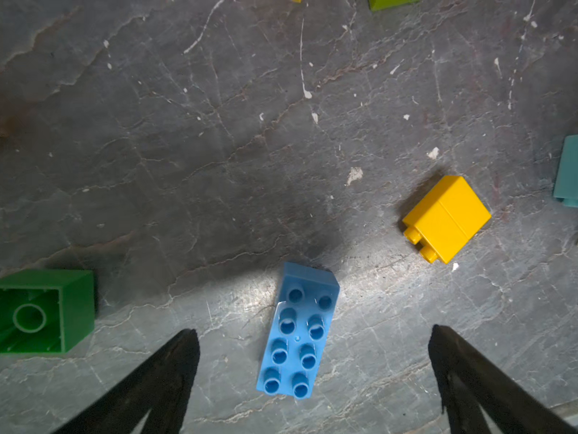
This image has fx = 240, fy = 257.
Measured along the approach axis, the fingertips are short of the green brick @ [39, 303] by 0.7 in.
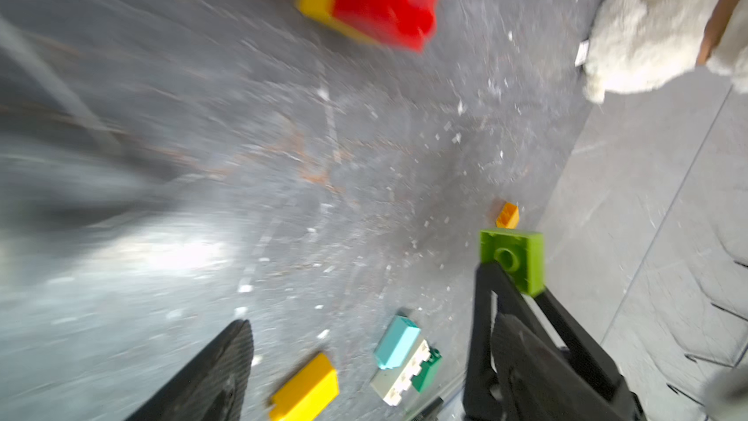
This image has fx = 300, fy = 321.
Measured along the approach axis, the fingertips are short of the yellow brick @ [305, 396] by 1.7 in.
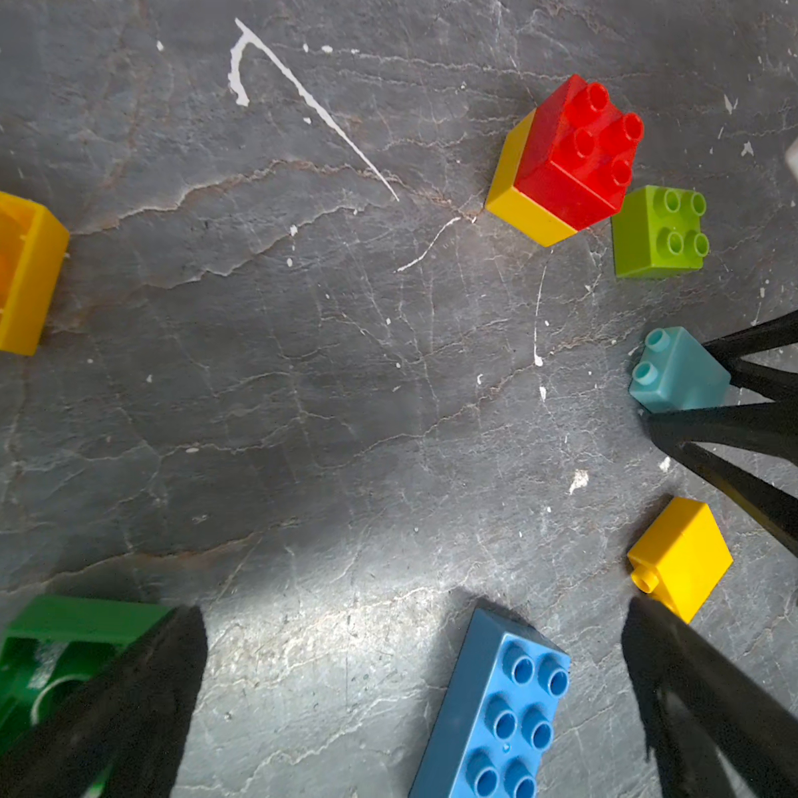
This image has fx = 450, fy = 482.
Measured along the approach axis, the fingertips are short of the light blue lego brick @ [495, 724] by 0.7 in.
